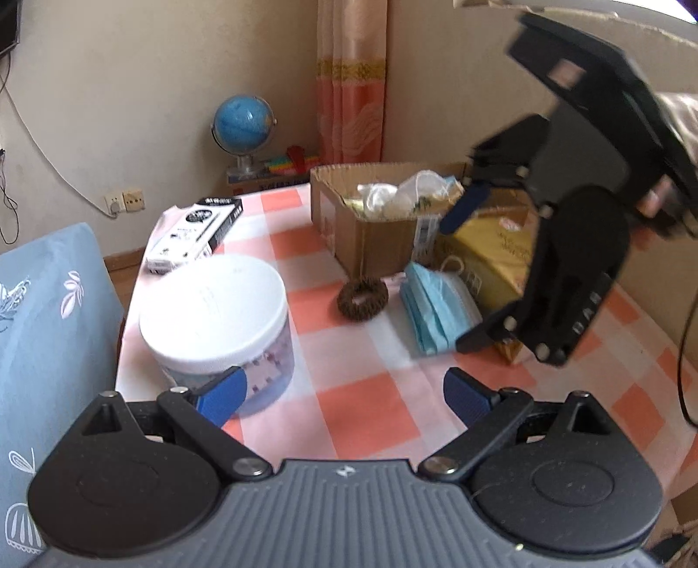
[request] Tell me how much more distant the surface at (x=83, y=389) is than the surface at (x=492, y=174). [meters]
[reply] 0.31 m
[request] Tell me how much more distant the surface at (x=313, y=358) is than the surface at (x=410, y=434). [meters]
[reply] 0.05 m
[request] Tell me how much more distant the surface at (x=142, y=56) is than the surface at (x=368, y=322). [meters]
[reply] 0.46 m
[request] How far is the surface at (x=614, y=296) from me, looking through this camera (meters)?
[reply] 0.31 m
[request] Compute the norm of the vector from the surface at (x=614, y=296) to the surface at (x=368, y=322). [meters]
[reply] 0.32 m
